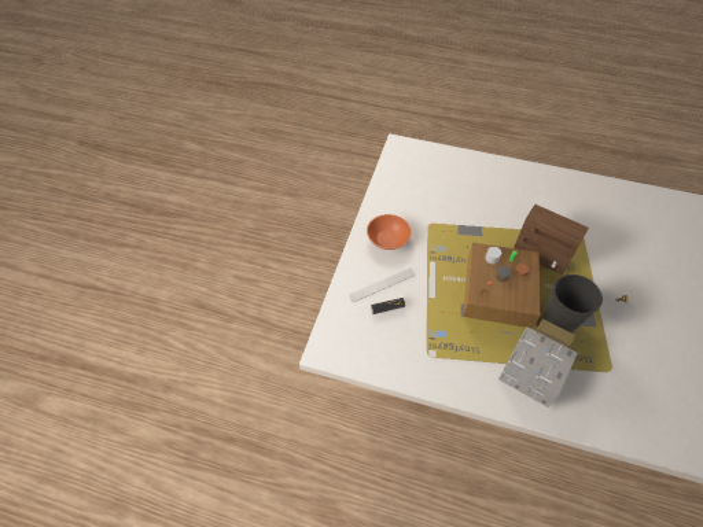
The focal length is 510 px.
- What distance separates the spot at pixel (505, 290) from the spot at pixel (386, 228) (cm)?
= 31.2
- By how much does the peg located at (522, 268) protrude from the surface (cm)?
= 0.9
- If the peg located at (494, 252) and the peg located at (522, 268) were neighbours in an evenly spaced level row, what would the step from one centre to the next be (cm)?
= 6.4
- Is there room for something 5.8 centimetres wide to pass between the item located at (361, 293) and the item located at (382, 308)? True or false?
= false
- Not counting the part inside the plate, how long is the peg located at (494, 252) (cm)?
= 2.2
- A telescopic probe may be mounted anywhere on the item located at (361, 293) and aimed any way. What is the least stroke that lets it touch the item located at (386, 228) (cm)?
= 5.1
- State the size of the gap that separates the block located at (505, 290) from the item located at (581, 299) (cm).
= 1.5
